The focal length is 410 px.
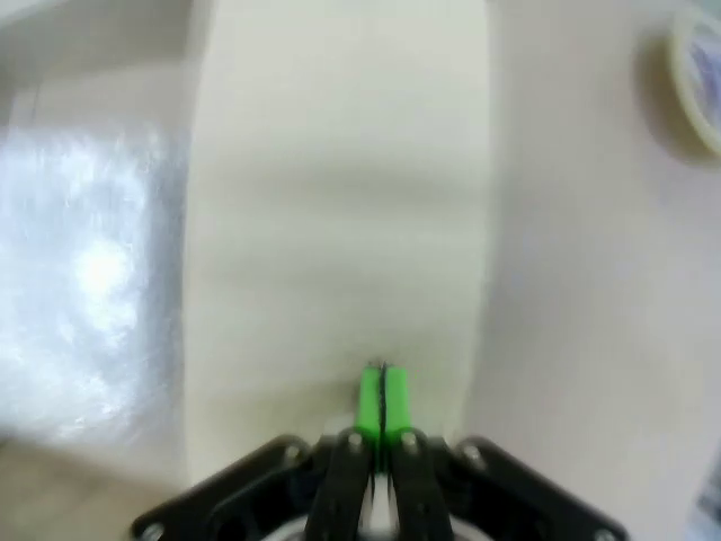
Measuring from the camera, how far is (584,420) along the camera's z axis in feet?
0.896

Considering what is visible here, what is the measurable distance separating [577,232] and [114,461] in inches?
15.67

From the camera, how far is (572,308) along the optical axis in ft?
0.857

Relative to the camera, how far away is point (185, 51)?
0.232 metres

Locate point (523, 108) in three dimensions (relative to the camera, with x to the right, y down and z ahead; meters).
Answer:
(0.109, -0.115, 0.242)

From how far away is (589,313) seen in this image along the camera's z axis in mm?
262

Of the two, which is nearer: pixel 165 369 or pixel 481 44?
pixel 481 44

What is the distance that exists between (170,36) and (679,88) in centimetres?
35.6

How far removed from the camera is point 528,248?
0.838ft

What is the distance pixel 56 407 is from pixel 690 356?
543 millimetres

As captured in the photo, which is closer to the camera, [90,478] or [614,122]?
[614,122]

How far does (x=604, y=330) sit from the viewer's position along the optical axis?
0.264 meters

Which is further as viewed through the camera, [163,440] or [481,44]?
[163,440]

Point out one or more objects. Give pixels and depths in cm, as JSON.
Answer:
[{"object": "wrap", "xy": [91, 283], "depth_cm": 24.7}]

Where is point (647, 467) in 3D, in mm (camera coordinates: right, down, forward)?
(264, 173, 282)

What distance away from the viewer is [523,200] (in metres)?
0.251

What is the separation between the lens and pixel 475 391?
0.879 feet

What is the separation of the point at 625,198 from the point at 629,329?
9.9 centimetres
